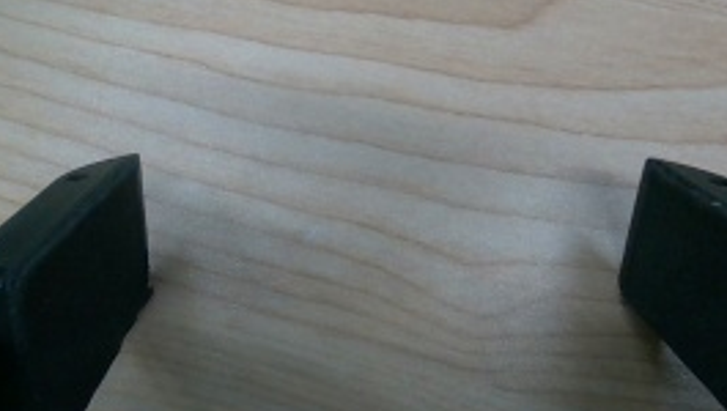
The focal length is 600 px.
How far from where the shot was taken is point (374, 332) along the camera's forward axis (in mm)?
99

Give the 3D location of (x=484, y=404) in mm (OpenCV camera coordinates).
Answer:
(18, 30, 95)

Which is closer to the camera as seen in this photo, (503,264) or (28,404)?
(28,404)

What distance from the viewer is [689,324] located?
81mm

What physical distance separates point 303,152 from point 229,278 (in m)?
0.027

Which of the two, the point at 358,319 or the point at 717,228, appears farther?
the point at 358,319

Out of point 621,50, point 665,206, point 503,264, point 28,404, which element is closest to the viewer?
point 28,404

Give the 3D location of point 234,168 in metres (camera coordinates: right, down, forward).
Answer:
(-0.024, -0.007, 0.110)

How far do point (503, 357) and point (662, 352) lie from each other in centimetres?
2.6

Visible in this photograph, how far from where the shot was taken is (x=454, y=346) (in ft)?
0.324

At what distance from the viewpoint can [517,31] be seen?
126 millimetres

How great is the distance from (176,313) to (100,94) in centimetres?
4.9

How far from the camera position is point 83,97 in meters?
0.114

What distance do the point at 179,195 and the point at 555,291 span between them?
68mm

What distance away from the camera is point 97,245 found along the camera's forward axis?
7.3 centimetres

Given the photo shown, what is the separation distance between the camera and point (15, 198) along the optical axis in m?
0.105

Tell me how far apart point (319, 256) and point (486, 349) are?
3.1 cm

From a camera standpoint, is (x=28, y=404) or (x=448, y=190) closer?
(x=28, y=404)

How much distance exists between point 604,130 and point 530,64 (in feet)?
0.064

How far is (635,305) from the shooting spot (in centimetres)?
10.0

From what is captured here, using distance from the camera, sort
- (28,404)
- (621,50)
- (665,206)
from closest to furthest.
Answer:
1. (28,404)
2. (665,206)
3. (621,50)

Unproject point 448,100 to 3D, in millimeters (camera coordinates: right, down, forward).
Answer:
(17, -21, 118)

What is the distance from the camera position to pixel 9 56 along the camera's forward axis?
0.118 meters
